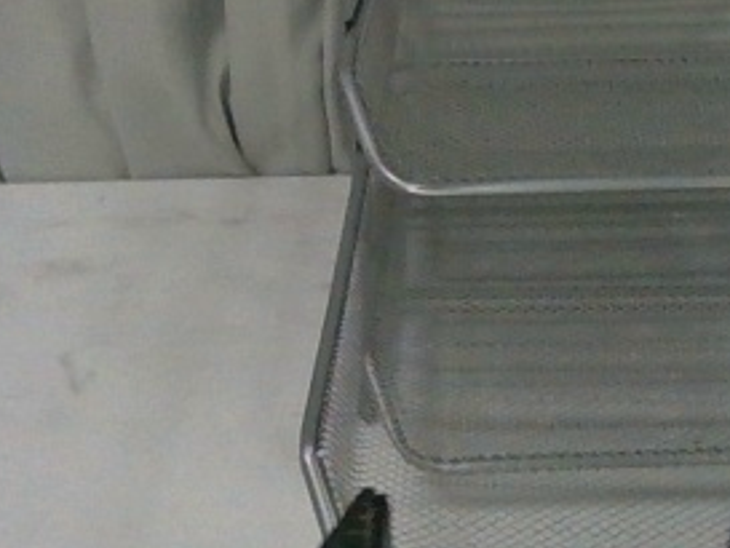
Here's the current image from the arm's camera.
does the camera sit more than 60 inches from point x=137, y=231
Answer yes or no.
No.
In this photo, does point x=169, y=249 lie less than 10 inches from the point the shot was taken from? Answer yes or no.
No.
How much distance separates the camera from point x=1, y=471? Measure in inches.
20.6 inches.
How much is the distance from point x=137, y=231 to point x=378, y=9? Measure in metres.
0.268 metres.
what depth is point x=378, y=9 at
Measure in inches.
20.7 inches.
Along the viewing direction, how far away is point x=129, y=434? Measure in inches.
21.4 inches.
